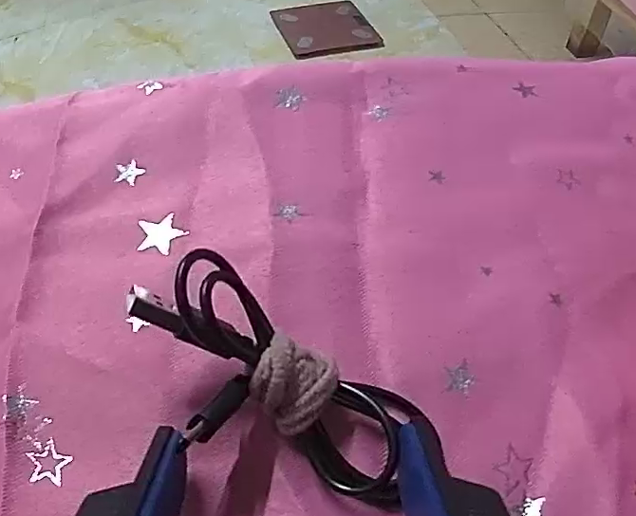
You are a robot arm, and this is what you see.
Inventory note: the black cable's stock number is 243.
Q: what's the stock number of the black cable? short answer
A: 243
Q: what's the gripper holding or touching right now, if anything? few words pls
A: Looks like a bundled black cable
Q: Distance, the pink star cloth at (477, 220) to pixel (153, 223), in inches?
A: ~3.8 inches
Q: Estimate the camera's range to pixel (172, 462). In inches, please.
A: ~4.1 inches
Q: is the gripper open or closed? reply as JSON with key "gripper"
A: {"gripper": "open"}
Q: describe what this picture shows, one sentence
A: A bundled black USB cable held together with a grayish-brown tie sits on pink fabric with silver stars, between two blue and black gripper fingers, with a tiled floor behind.
